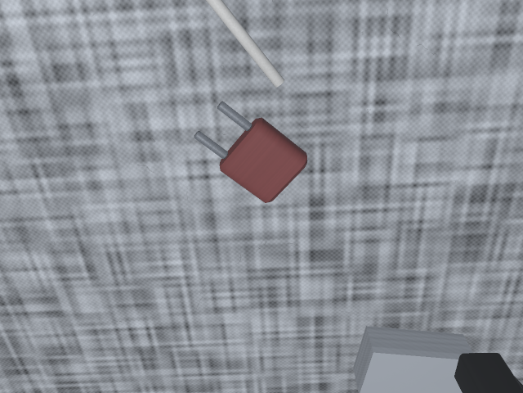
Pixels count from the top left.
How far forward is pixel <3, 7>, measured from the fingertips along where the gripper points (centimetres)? about 13.8 cm
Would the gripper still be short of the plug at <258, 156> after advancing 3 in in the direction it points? yep
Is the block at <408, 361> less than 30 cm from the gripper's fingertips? yep
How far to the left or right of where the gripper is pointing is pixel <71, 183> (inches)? 3.7 in left
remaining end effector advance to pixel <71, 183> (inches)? about 5.6 in
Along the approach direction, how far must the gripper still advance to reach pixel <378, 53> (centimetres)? about 13.7 cm
